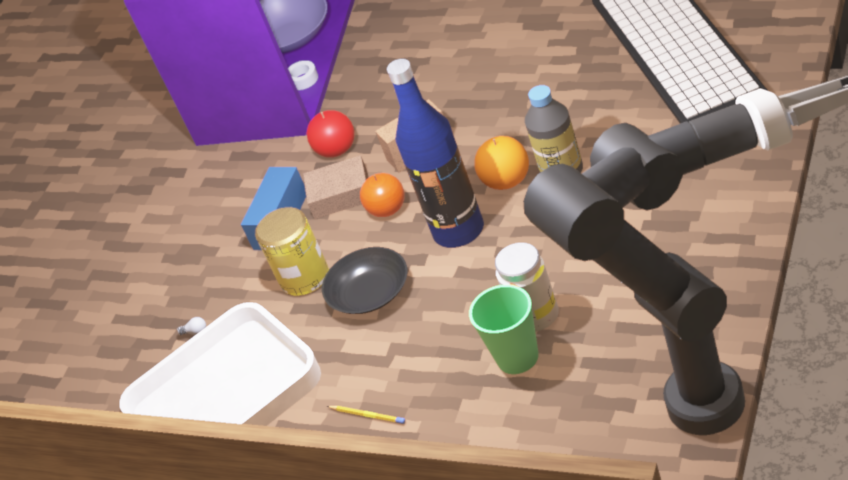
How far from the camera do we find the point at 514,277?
200.0 cm

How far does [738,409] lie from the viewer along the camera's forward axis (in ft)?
6.154

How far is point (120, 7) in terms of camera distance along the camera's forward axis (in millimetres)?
2904

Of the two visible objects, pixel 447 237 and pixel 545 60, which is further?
pixel 545 60

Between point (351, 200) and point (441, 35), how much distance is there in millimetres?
390

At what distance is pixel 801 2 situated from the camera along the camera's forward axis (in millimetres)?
2390

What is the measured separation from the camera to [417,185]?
7.071ft

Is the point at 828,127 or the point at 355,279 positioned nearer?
the point at 355,279

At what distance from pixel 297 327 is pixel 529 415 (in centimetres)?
38.9

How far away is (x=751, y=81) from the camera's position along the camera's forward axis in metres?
2.276

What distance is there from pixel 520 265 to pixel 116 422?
1.868ft

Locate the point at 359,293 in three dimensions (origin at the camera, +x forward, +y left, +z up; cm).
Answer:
(220.8, 8.9, -7.4)

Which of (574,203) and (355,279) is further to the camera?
(355,279)

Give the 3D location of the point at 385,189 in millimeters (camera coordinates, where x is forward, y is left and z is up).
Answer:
(2269, 55, 72)

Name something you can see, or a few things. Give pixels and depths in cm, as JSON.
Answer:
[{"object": "cup", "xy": [506, 327], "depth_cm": 205.2}, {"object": "jar", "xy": [530, 279], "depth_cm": 200.8}]

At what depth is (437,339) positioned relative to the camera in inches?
83.17

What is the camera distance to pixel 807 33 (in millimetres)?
2338

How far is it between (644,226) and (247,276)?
1.893 ft
